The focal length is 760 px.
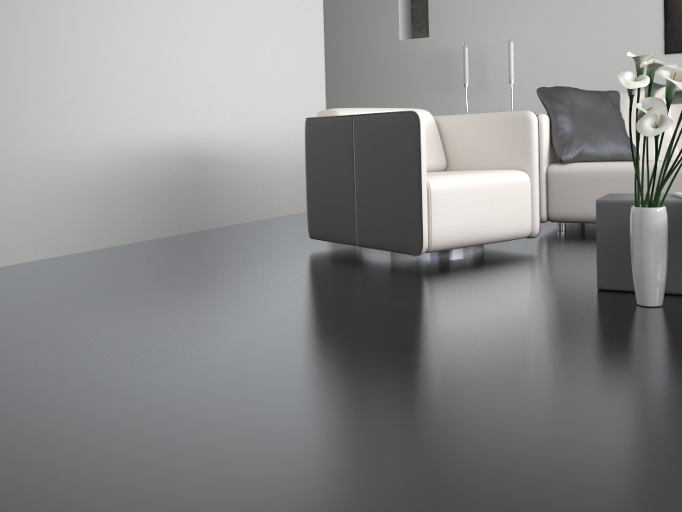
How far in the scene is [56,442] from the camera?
1480mm

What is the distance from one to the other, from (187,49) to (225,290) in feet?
7.40

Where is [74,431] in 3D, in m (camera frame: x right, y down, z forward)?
(-0.51, 0.33, 1.53)

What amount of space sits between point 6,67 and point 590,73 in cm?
464

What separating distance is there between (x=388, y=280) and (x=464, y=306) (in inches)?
21.5

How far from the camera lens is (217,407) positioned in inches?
64.4

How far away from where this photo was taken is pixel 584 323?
7.23 ft

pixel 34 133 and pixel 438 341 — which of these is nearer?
pixel 438 341

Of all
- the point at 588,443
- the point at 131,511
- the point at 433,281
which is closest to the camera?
the point at 131,511

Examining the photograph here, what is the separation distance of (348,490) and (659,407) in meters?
0.69

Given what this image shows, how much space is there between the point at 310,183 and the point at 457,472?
8.64 ft

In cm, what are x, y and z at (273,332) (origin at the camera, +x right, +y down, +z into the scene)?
(-19, 22, 222)

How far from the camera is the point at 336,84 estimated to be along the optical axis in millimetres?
7508

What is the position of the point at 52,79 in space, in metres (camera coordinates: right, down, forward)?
(-1.43, -0.88, 3.75)

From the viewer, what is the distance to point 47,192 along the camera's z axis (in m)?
3.78

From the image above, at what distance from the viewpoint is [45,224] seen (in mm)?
3791

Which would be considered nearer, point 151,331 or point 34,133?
point 151,331

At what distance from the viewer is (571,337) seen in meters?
2.06

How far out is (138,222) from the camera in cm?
433

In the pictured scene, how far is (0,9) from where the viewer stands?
3469mm

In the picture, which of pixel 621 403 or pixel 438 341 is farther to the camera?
pixel 438 341

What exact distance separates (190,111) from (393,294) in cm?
246

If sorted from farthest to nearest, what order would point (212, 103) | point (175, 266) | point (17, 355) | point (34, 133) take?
point (212, 103), point (34, 133), point (175, 266), point (17, 355)
